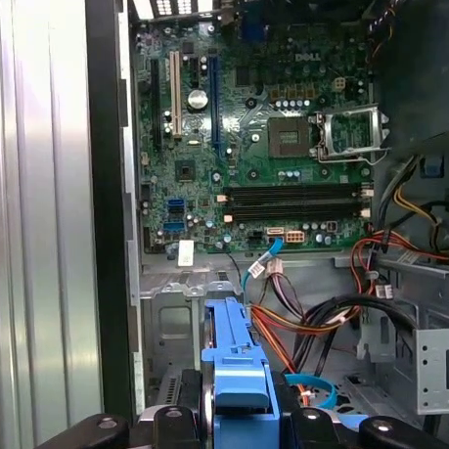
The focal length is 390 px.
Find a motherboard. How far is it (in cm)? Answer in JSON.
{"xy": [236, 176], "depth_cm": 41.0}
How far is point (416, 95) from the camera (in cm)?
32.9
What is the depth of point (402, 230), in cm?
42.0
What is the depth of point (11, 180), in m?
0.428
